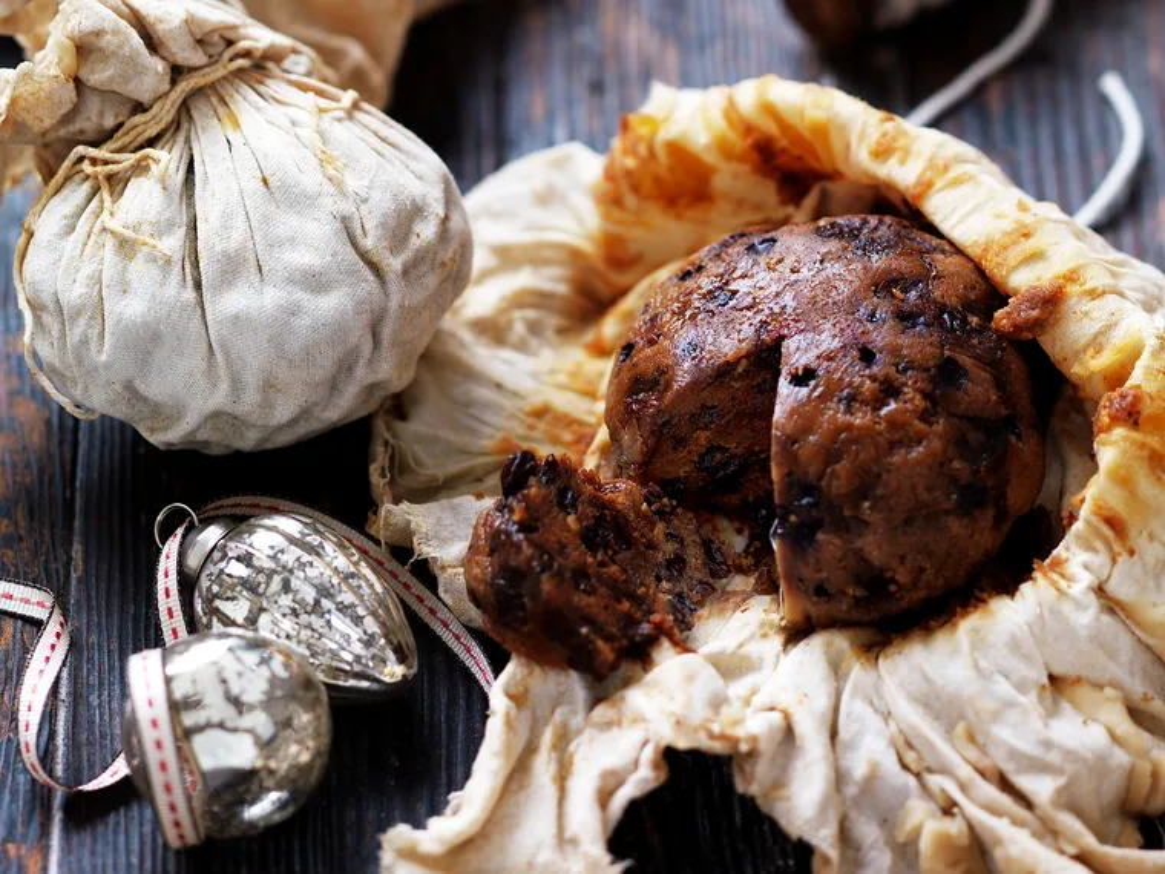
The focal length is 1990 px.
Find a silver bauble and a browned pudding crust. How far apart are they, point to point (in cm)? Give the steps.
Silver bauble: pixel (304, 598), depth ≈ 52.3 cm
Browned pudding crust: pixel (840, 404), depth ≈ 50.3 cm
Difference in the image plane ≈ 14.7 cm
Depth difference = 52.3 - 50.3 = 2.0 cm
Total distance = √(difference in the image plane² + depth difference²) = √(14.7² + 2.0²) = 14.8 cm
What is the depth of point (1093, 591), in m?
0.494
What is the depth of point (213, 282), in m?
0.537
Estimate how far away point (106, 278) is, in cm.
53.5
